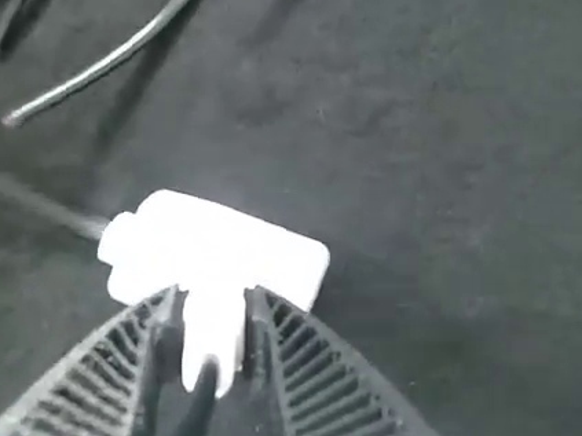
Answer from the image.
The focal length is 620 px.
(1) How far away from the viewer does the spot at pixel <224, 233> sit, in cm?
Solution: 15.1
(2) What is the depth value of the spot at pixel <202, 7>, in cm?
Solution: 18.7
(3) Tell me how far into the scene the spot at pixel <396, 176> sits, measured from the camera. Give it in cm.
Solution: 17.5
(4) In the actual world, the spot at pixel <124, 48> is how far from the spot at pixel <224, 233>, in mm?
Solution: 69
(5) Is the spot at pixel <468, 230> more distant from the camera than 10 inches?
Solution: Nope
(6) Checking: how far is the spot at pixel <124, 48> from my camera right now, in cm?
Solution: 18.1
